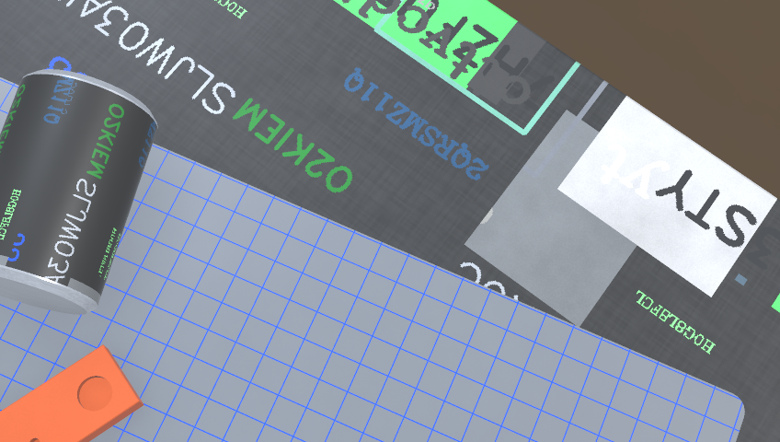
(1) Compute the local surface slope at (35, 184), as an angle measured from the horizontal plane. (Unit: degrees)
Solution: roughly 1 degree
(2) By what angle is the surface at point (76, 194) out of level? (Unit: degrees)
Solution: roughly 33 degrees
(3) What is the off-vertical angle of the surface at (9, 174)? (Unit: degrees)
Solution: roughly 67 degrees
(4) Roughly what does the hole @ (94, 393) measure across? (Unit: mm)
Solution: roughly 18 mm
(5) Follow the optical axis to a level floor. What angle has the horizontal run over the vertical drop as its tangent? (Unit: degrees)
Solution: roughly 17 degrees
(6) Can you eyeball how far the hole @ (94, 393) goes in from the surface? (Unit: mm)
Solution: roughly 5 mm
